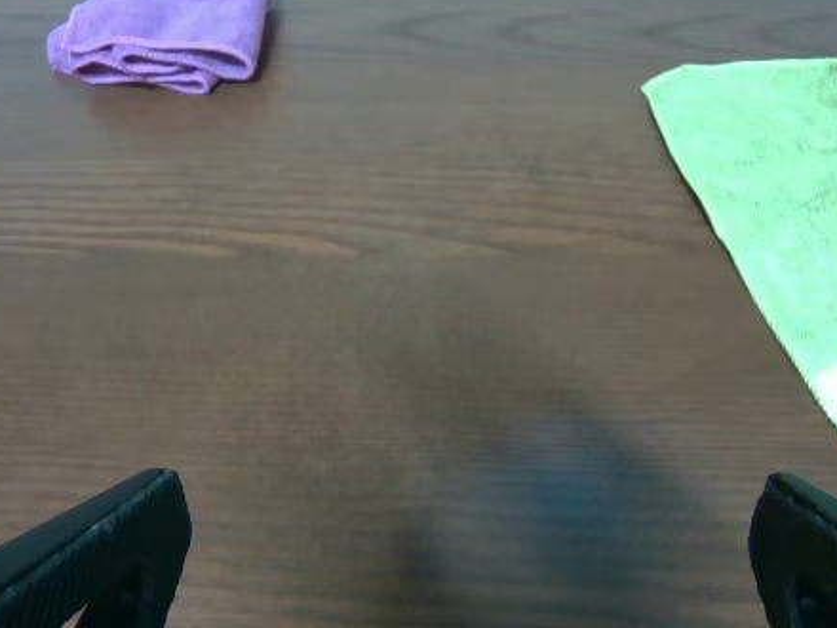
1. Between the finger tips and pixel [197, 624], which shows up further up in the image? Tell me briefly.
The finger tips are further up in the image.
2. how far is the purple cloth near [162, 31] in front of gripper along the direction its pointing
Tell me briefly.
The purple cloth near [162, 31] is 36.3 cm ahead.
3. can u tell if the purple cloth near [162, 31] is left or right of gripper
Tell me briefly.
Left, as far as I can tell.
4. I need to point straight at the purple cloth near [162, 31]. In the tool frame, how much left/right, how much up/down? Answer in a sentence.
It's 19.9 cm to the left and 4.6 cm up in the gripper's frame.
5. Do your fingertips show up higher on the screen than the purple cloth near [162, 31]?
No.
